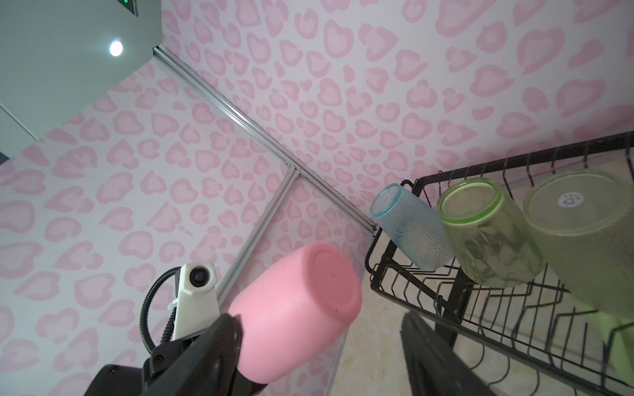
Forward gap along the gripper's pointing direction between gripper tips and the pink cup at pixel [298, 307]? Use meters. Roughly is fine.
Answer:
0.04
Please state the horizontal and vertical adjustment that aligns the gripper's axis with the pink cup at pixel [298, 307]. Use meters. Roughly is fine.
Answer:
left 0.01; down 0.04
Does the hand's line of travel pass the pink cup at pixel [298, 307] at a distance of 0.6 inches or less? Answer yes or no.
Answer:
No
